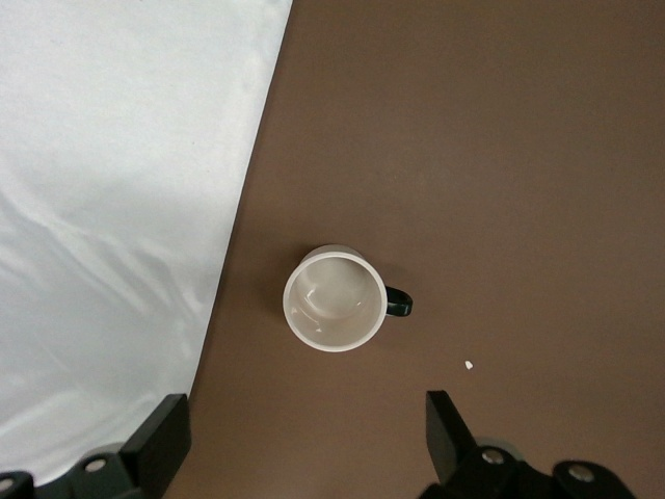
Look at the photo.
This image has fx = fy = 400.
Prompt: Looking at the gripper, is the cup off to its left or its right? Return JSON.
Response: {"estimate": "right"}

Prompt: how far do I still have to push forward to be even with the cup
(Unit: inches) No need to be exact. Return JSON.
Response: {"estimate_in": 11}

